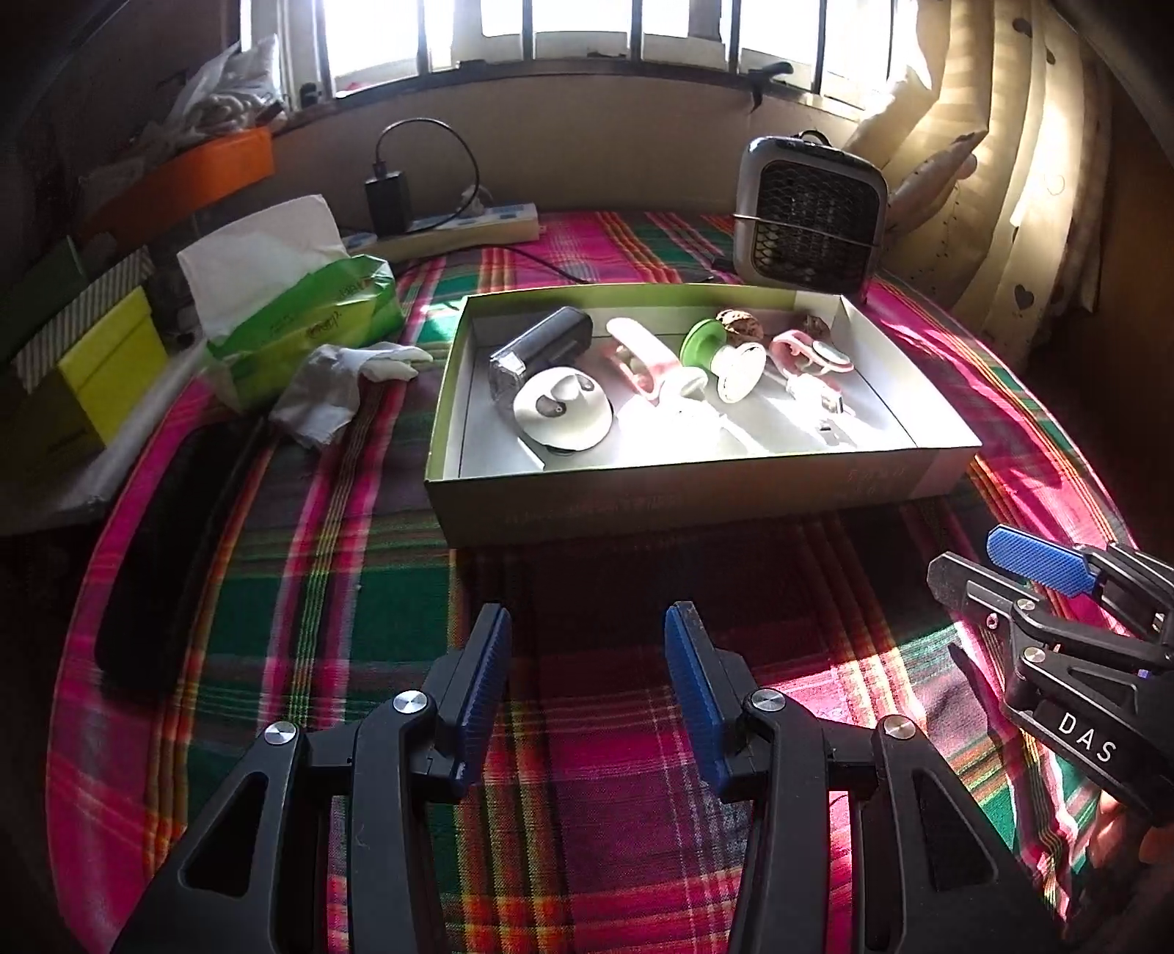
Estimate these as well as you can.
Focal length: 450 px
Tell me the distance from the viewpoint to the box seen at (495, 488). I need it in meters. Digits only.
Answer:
0.138
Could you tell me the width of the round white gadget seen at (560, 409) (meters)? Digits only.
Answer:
0.041
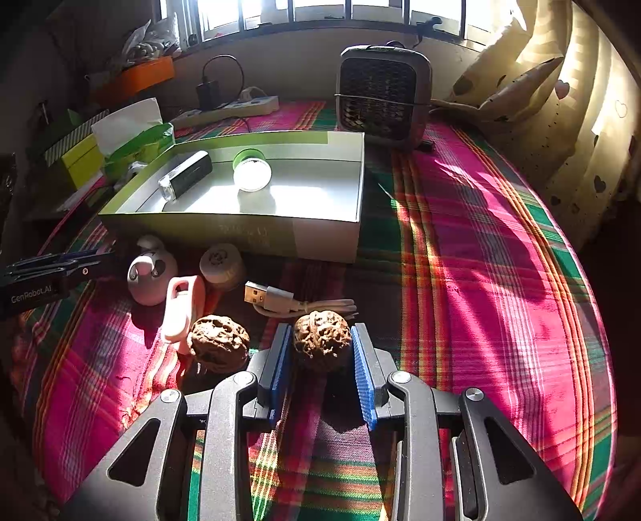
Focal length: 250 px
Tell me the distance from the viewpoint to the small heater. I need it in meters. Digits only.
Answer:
0.212
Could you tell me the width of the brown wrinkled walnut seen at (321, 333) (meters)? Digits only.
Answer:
0.026
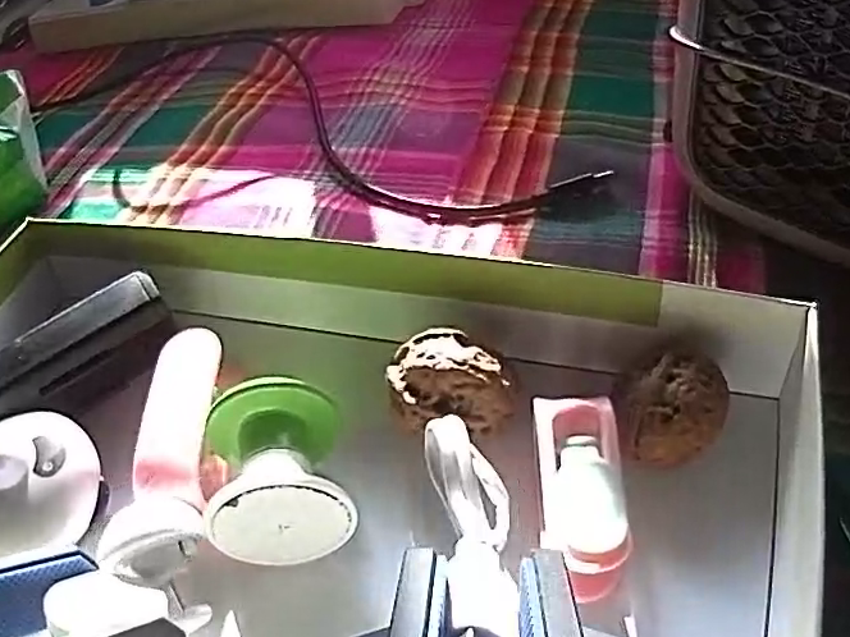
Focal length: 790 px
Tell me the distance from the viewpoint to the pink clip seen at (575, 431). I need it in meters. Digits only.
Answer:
0.176
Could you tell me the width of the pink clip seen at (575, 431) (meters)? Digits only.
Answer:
0.017
